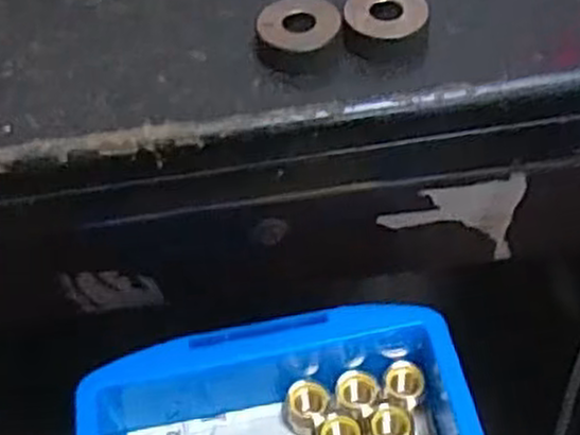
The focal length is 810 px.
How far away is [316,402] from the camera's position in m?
0.555

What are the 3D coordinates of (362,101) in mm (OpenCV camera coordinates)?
(33, -53, 371)

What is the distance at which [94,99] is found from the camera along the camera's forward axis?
0.380 metres

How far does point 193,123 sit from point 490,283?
2.542 feet

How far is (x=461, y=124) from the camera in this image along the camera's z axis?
37.6 cm

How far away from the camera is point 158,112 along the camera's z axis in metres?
0.373

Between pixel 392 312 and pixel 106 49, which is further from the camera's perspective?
pixel 392 312

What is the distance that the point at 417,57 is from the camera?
38.3 cm

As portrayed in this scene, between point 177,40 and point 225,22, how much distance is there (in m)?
0.026

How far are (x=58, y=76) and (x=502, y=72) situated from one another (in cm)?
21.0

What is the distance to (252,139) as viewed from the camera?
1.216ft

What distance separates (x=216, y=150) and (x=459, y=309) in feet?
2.603

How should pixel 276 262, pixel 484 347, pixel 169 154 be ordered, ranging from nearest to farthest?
pixel 169 154 → pixel 276 262 → pixel 484 347

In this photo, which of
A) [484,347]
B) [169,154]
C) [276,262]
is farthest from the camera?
[484,347]

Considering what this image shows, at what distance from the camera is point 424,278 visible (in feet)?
3.664

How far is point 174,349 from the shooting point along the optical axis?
0.543 m

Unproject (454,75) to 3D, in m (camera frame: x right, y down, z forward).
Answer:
(0.076, -0.066, 0.373)

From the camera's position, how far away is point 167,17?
0.412 meters

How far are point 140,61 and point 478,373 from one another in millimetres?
830

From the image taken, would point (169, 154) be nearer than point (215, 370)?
Yes

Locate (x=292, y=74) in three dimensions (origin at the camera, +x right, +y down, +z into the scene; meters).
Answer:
(0.001, -0.067, 0.382)

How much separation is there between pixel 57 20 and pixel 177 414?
28.6cm

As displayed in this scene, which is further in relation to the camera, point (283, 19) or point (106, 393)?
point (106, 393)
